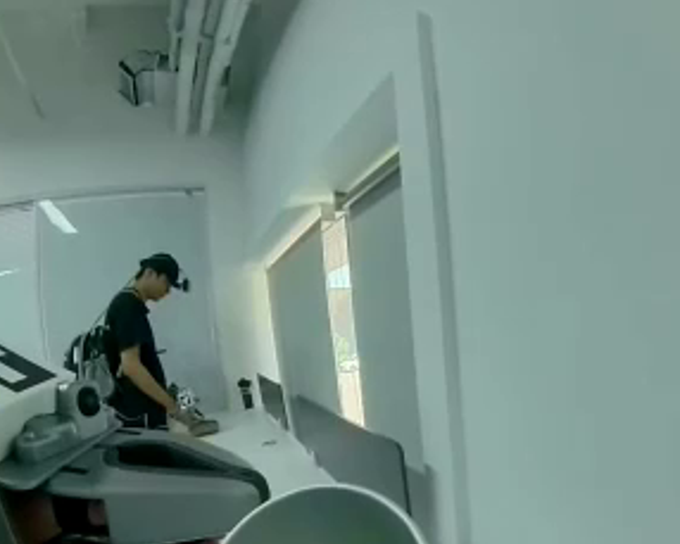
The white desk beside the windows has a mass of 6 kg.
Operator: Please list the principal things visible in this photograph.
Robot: Person, desk, window blinds, ceiling pipes, wall
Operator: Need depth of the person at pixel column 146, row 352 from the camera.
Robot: I'd estimate 1749 millimetres.
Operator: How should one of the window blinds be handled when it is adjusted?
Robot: Gently, without pulling sharply
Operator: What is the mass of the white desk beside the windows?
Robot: The mass of the white desk is 6 kg.
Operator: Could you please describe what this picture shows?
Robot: A person in a black cap and dark short-sleeved shirt stands at a white desk beside windows with lowered blinds, with grey equipment in the foreground.
